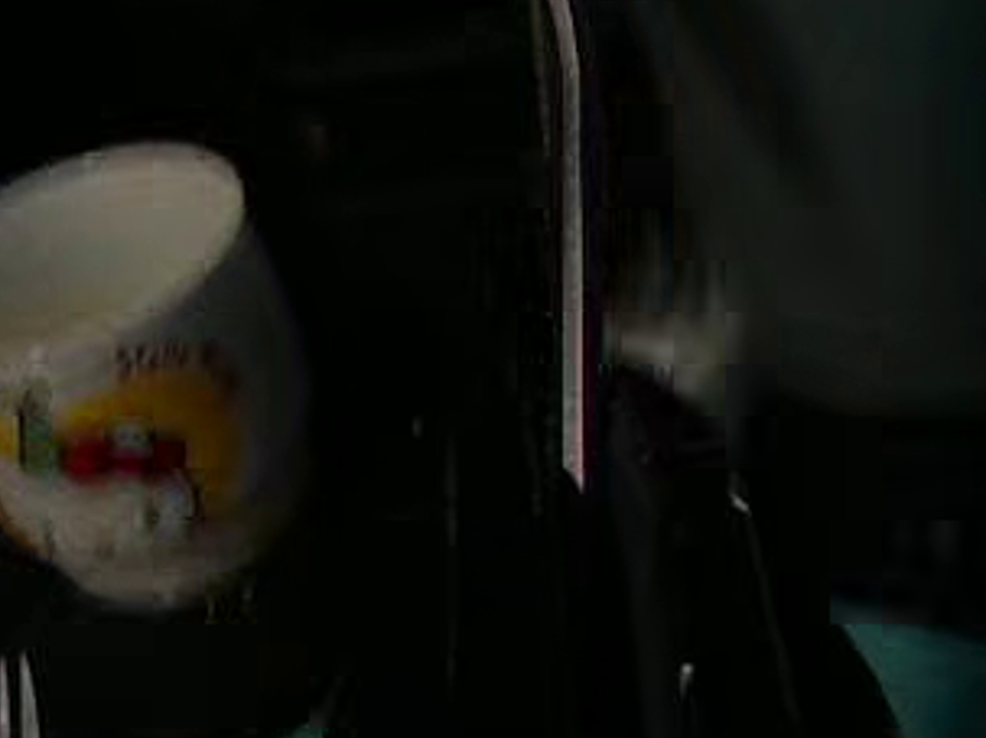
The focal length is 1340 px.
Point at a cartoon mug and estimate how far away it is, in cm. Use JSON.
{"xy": [86, 342], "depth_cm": 26.6}
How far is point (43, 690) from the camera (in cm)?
29.6
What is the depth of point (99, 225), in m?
0.321
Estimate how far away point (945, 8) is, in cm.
24.9
